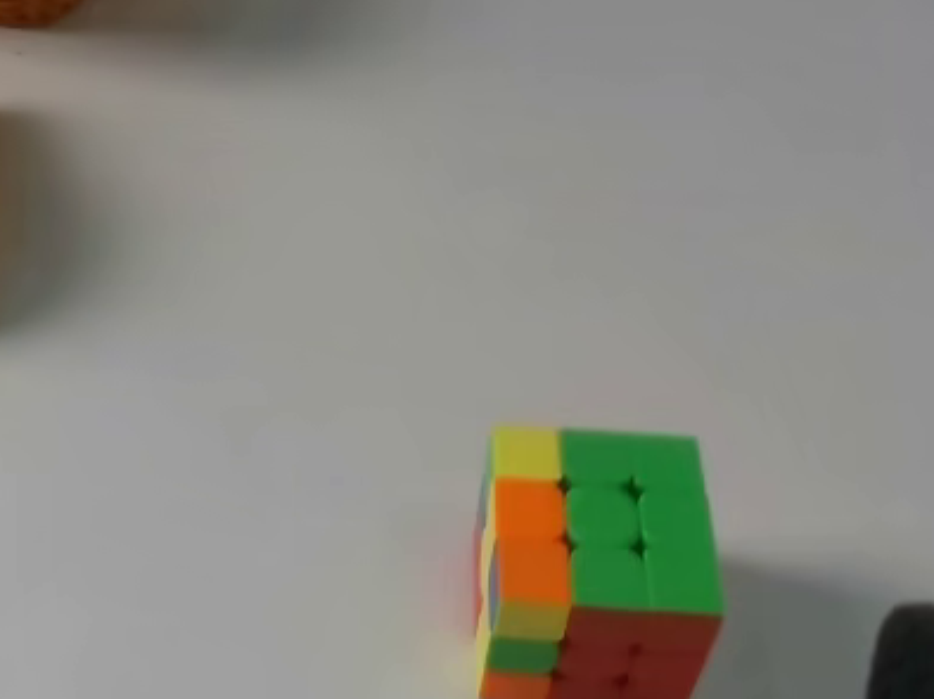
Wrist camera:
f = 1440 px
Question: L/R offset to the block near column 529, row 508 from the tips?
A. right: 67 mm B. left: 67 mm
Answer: A. right: 67 mm

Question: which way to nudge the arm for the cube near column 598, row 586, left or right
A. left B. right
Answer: B. right

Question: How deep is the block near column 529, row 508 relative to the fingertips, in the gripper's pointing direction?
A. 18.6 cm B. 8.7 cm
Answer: A. 18.6 cm

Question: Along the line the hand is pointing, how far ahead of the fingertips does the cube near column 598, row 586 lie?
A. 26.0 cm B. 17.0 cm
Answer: B. 17.0 cm

